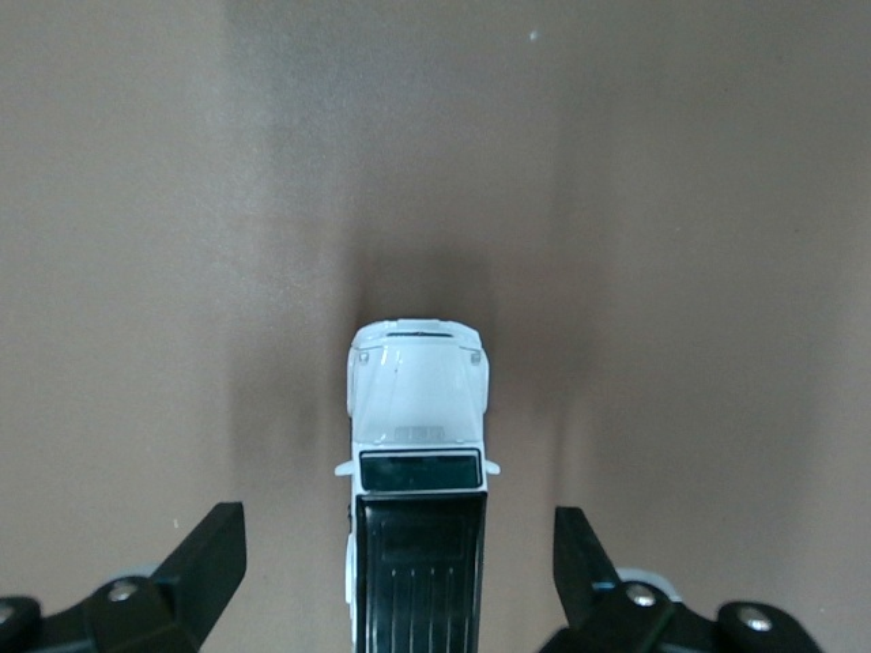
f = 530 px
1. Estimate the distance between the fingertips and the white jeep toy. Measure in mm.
It's 19 mm.
